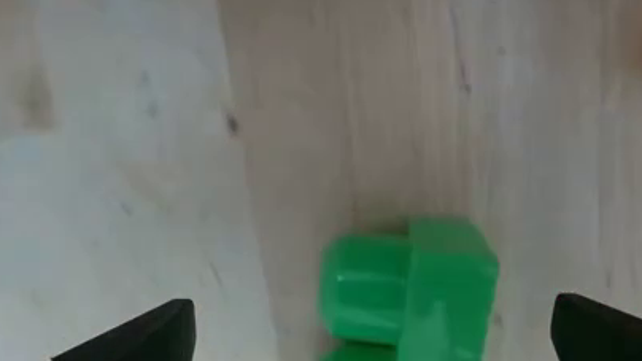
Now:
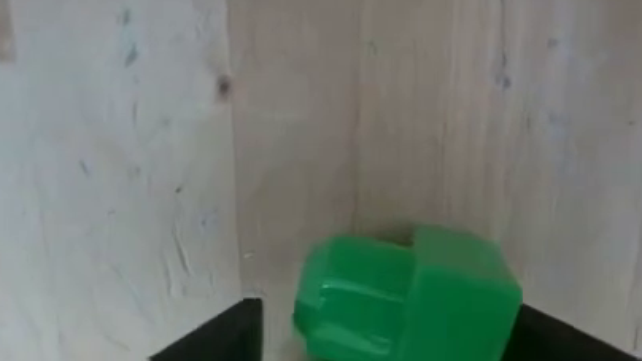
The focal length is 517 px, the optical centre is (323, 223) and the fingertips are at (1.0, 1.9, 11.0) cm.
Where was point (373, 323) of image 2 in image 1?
[383, 303]
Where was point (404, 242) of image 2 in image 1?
[400, 232]
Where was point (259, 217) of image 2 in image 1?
[275, 227]
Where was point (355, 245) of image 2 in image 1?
[358, 241]
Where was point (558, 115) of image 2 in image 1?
[515, 108]
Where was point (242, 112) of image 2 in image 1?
[250, 143]
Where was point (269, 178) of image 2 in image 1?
[279, 194]
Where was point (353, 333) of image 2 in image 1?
[368, 313]
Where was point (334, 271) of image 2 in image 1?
[345, 264]
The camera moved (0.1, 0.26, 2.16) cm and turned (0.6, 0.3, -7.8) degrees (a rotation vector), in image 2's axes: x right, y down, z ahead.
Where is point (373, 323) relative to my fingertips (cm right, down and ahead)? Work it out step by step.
Match in image 1: (383, 303)
Lens distortion: small
Without the rotation = (383, 303) rotated by (-0.6, -0.3, 7.8) degrees = (369, 316)
Parallax in y = 316 - 323 = -7 px, too small to triangulate
Depth by eye ≈ 9.2 cm
Right of the camera = (x - centre x) * depth / focal length = (373 - 323) * 9.2 / 517 = 0.9 cm
Down from the camera = (y - centre y) * depth / focal length = (323 - 223) * 9.2 / 517 = 1.8 cm
From the fingertips = (right, down, depth) - fingertips = (0.9, 1.8, 9.2) - (1.0, 1.9, 11.0) = (-0.1, -0.1, -1.8) cm
Between the fingers? yes
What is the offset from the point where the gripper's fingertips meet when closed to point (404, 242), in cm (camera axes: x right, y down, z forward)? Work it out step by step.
Match in image 1: (400, 232)
Lens distortion: small
Without the rotation = (400, 232) rotated by (-0.6, -0.3, 7.8) degrees = (395, 248)
Parallax in x = 395 - 404 = -9 px, too small to triangulate
Depth by eye ≈ 11.9 cm
Right of the camera = (x - centre x) * depth / focal length = (404 - 323) * 11.9 / 517 = 1.9 cm
Down from the camera = (y - centre y) * depth / focal length = (242 - 223) * 11.9 / 517 = 0.4 cm
From the fingertips = (right, down, depth) - fingertips = (1.9, 0.4, 11.9) - (1.0, 1.9, 11.0) = (0.9, -1.5, 0.9) cm
Between the fingers? maybe
